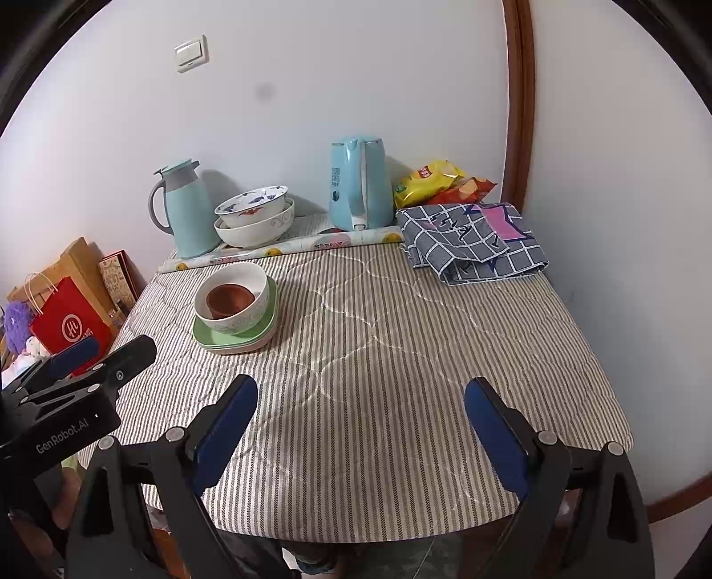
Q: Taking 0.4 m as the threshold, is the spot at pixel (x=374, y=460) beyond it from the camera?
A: No.
